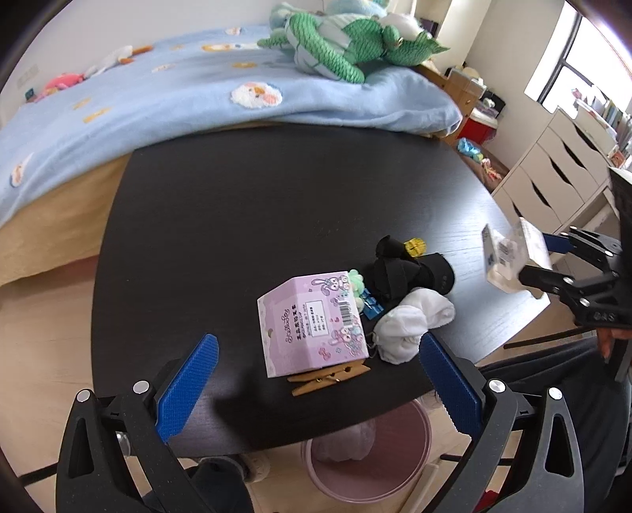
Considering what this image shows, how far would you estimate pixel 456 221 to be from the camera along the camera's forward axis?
0.292 m

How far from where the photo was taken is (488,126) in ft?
3.664

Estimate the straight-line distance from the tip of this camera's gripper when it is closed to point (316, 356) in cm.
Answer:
2.5

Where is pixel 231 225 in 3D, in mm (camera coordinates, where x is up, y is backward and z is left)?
(41, -224, 85)

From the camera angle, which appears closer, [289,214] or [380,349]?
[380,349]

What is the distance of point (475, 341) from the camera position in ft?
0.678

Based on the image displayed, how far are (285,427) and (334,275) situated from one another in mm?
119

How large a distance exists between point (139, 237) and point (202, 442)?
0.200 meters

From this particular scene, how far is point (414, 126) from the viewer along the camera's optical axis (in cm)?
37.6

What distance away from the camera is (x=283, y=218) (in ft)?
0.784

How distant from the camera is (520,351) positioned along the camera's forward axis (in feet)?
2.092

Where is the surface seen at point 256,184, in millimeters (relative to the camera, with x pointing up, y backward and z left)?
(94, -257, 71)

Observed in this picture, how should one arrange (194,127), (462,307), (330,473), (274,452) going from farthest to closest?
1. (274,452)
2. (330,473)
3. (194,127)
4. (462,307)

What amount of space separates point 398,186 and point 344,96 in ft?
0.646

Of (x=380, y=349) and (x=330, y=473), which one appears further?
(x=330, y=473)

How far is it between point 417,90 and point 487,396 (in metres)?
0.547

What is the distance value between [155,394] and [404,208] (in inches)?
11.60

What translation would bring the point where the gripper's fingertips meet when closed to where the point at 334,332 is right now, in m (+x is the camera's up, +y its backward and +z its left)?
(-0.008, -0.023, -0.010)

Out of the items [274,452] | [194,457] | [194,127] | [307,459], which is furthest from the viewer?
[274,452]

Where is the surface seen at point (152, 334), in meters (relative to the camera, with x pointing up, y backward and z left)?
(-0.055, -0.160, 0.137)

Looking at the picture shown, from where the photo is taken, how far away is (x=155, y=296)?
0.175 metres

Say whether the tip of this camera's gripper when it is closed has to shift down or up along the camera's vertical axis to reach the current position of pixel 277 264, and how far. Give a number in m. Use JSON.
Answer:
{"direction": "up", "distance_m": 0.038}

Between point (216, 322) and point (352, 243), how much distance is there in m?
0.145

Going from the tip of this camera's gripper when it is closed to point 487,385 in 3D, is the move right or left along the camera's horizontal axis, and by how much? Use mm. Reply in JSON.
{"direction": "right", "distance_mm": 61}

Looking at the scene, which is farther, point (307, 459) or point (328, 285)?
point (307, 459)

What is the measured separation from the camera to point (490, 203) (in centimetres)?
34.1

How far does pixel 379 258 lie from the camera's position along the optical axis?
0.203 meters
